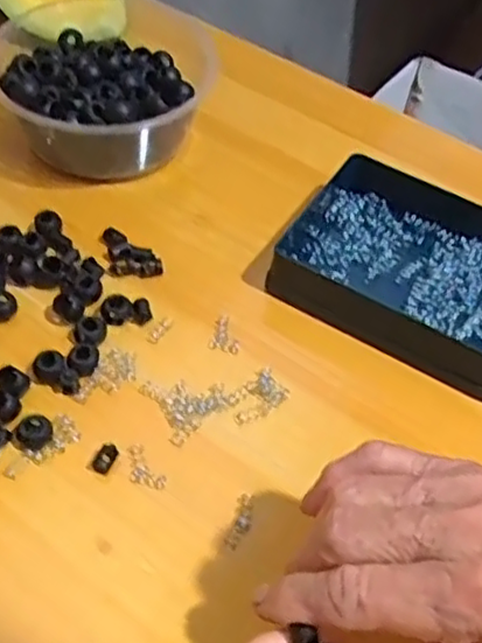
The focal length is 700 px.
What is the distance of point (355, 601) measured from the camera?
22.4 cm

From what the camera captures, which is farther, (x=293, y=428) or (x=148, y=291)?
(x=148, y=291)

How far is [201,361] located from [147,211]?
12.3cm

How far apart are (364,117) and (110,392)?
11.58 inches

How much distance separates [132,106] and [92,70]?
5.5 centimetres

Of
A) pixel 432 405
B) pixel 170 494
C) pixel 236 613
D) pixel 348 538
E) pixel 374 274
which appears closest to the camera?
pixel 348 538

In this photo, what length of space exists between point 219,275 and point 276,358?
67 millimetres

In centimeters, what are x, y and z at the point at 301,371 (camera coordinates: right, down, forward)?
(3.3, 2.8, 38.9)

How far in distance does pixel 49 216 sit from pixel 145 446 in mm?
166

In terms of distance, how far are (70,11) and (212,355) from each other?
0.30 meters

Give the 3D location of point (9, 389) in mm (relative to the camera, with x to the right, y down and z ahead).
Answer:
(-117, 34, 351)

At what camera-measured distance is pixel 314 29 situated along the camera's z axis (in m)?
1.06

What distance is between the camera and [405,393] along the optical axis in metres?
0.38

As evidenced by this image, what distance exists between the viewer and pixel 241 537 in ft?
1.06

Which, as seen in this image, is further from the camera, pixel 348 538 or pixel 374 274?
pixel 374 274

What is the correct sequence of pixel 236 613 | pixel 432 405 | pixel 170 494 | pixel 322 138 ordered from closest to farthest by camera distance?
pixel 236 613, pixel 170 494, pixel 432 405, pixel 322 138

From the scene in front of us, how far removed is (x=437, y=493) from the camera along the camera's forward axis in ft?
0.81

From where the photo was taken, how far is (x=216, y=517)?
0.33m

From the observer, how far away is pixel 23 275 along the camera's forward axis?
1.317 ft

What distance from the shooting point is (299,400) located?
0.38 metres

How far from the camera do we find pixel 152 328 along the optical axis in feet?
1.30

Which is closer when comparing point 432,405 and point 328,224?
point 432,405

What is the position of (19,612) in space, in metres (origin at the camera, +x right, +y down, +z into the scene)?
(-0.097, 0.127, 0.294)
